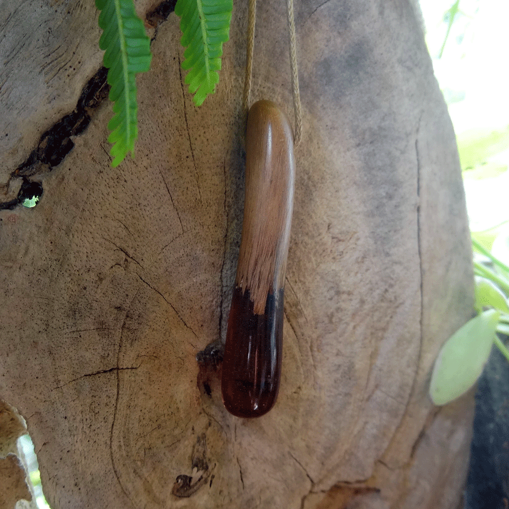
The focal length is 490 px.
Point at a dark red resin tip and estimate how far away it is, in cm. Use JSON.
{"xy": [253, 356], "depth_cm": 9.5}
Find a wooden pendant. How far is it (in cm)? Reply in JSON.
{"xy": [259, 266], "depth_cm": 9.7}
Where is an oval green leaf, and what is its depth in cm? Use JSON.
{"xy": [463, 358], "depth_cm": 11.8}
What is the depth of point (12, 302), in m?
0.091
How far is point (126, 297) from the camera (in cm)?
9.8
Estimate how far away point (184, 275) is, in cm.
10.3
